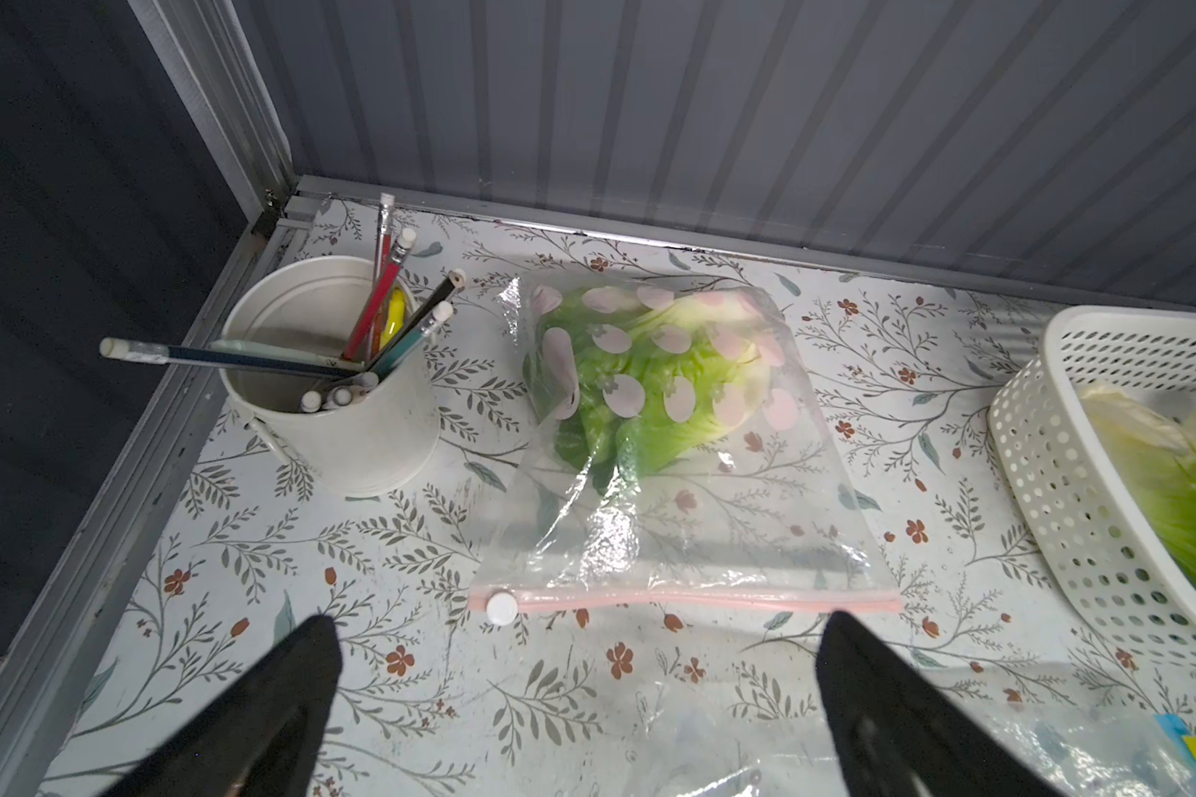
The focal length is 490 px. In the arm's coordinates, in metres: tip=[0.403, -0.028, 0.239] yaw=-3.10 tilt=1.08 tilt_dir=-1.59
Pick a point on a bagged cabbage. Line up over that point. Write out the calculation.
Bagged cabbage: pixel (733, 536)
Spot straight below the gripper: (533, 694)
Error right in the picture ≈ 0.133 m
Error up in the picture ≈ 0.087 m
Picture right, in the arm's axes = (cos(yaw), sin(yaw)) = (cos(-3.10), sin(-3.10)) = (-0.999, -0.042)
Picture up, in the arm's axes = (-sin(yaw), cos(yaw)) = (0.042, -0.999)
Move = error right × picture right + error up × picture up = 0.133 × (-0.999, -0.042) + 0.087 × (0.042, -0.999) = (-0.129, -0.092) m
New position = tip + move = (0.403, -0.028) + (-0.129, -0.092) = (0.274, -0.120) m
Distance to move = √((-0.129)² + (-0.092)²) = 0.158 m
Lined up before moving (within 0.02 m)? 0.158 ≥ 0.02, so no
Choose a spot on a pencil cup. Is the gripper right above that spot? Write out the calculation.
Pencil cup: pixel (366, 445)
Spot straight below the gripper: (533, 694)
Error right in the picture ≈ -0.098 m
Error up in the picture ≈ 0.103 m
Picture right, in the arm's axes = (cos(yaw), sin(yaw)) = (cos(-3.10), sin(-3.10)) = (-0.999, -0.042)
Picture up, in the arm's axes = (-sin(yaw), cos(yaw)) = (0.042, -0.999)
Move = error right × picture right + error up × picture up = -0.098 × (-0.999, -0.042) + 0.103 × (0.042, -0.999) = (0.102, -0.099) m
New position = tip + move = (0.403, -0.028) + (0.102, -0.099) = (0.505, -0.127) m
Distance to move = √(0.102² + (-0.099)²) = 0.142 m
Lined up (within 0.02 m)? 0.142 ≥ 0.02, so no
